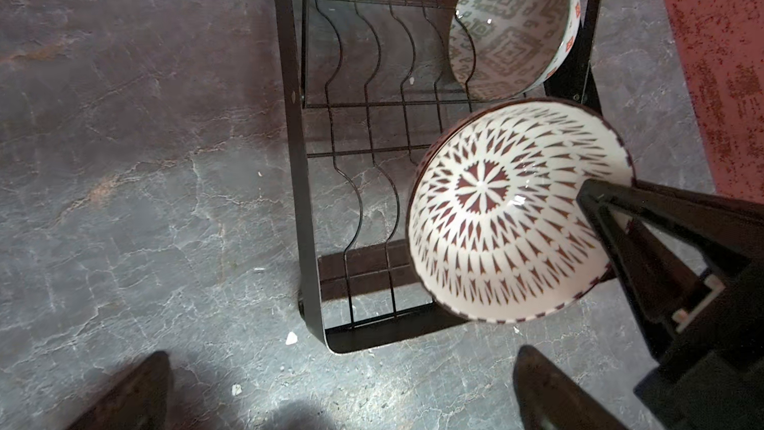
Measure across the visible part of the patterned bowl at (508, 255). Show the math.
True size: about 11.3 cm
Edges: (482, 319), (548, 99)
Apparent size = sqrt((548 - 482)^2 + (319 - 99)^2) = 230 px
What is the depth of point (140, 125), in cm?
25.5
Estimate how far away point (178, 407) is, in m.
0.234
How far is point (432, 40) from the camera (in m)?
0.352
